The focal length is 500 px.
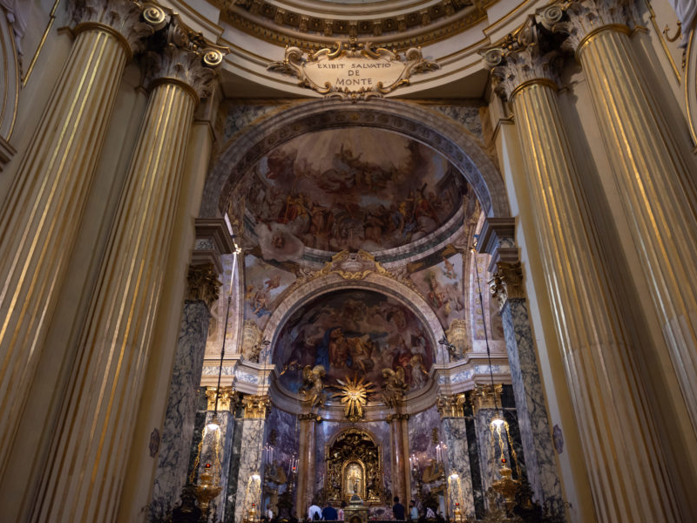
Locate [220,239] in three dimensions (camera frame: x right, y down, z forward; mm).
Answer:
(-1900, -331, 7484)

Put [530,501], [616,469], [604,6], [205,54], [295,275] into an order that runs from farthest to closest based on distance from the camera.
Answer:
[295,275], [205,54], [604,6], [530,501], [616,469]

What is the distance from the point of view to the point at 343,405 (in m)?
18.7

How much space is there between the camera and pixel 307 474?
17.3 metres

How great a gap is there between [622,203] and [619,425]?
8.40ft

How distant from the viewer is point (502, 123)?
8.09 m

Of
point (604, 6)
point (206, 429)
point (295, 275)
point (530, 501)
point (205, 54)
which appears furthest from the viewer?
point (295, 275)

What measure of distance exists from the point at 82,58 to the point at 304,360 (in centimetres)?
1400

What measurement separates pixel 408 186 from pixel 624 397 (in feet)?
37.6

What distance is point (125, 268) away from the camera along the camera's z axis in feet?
18.8

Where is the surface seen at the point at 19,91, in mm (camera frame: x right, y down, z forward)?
(-3695, -1904, 5680)

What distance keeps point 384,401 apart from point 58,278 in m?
14.9

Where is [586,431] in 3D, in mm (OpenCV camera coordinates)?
(2346, 1676, 4885)

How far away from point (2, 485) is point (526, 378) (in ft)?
18.6

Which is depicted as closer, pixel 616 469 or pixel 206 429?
pixel 616 469

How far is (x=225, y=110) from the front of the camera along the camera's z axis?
9130 mm

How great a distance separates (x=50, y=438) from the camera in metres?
4.84

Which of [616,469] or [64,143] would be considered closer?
[616,469]

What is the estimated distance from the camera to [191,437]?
643cm

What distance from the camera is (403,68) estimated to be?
31.6 ft

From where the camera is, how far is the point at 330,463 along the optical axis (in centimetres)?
1800

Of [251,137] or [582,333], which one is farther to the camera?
[251,137]

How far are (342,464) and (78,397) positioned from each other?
1458cm
